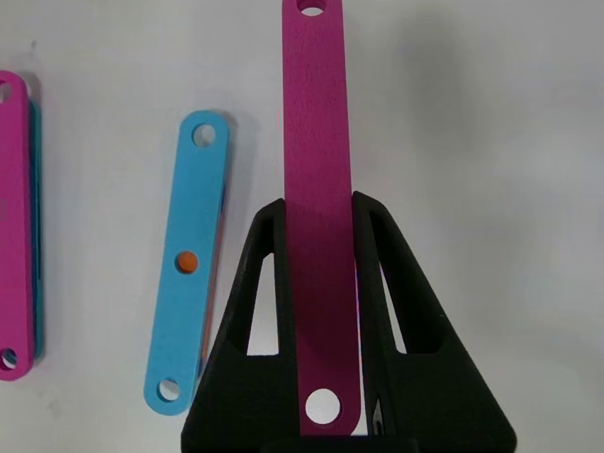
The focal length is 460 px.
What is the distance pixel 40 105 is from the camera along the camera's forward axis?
19.9 centimetres

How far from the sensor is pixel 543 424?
0.174 metres

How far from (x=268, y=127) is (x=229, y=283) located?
6.6 cm

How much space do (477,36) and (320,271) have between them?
12.2cm

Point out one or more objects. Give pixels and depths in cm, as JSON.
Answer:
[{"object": "pink strip", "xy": [315, 114], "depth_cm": 13.1}]

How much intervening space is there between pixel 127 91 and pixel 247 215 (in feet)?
0.246

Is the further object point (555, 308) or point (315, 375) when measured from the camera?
point (555, 308)

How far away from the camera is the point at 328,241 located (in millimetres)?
125

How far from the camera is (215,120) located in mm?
178

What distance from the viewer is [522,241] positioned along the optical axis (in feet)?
0.584

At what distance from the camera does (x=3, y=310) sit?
18.4 centimetres

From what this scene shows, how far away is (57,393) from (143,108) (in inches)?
5.07

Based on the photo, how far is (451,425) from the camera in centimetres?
7.4

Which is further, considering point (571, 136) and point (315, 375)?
point (571, 136)

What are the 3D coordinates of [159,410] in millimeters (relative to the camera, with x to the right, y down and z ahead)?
(-55, 71, 174)

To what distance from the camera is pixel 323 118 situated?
0.130 meters

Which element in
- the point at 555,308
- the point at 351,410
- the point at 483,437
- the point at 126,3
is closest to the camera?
the point at 483,437

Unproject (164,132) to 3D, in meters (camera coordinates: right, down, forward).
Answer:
(-0.058, -0.039, 0.193)
